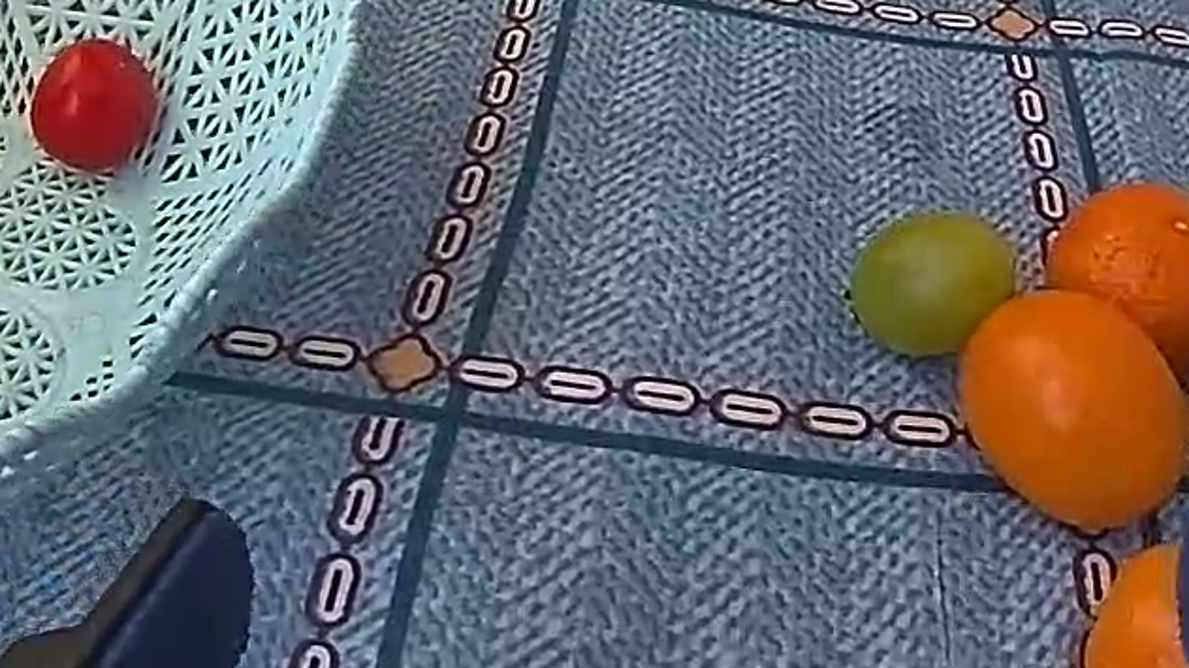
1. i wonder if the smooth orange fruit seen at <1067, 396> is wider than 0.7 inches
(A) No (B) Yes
(B)
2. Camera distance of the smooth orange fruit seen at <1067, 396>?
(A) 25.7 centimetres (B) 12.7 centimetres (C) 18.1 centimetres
(C)
